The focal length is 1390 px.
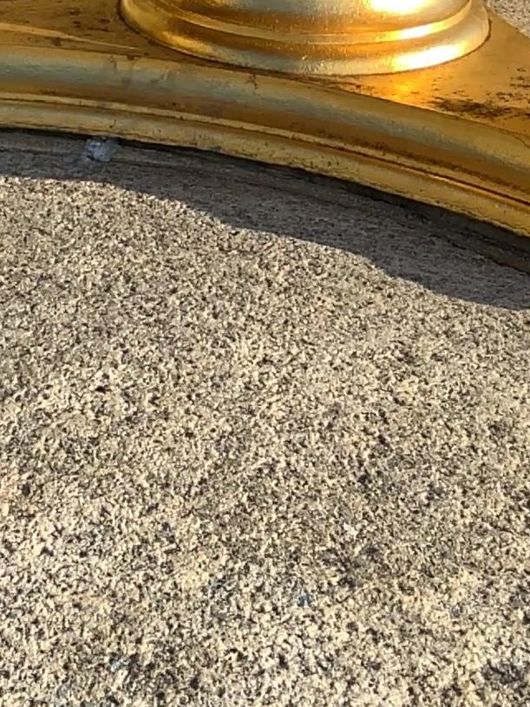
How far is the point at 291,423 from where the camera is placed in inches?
31.0

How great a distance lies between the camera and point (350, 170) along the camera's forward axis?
1.03 metres

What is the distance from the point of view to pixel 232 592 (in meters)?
0.67

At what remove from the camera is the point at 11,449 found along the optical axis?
75 cm

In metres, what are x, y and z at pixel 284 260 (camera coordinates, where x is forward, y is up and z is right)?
(0.95, 0.06, 0.01)

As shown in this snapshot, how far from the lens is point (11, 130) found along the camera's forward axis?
1.09 meters

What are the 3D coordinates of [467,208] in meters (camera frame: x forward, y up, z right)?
(1.00, 0.10, 0.14)

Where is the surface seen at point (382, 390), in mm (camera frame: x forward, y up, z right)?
(825, -22, 69)

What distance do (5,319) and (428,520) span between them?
0.30 metres

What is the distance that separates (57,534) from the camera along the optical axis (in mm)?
695

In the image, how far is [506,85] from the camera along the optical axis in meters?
1.06

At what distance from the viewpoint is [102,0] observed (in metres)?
1.16

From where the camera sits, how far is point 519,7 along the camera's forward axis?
1.41 m
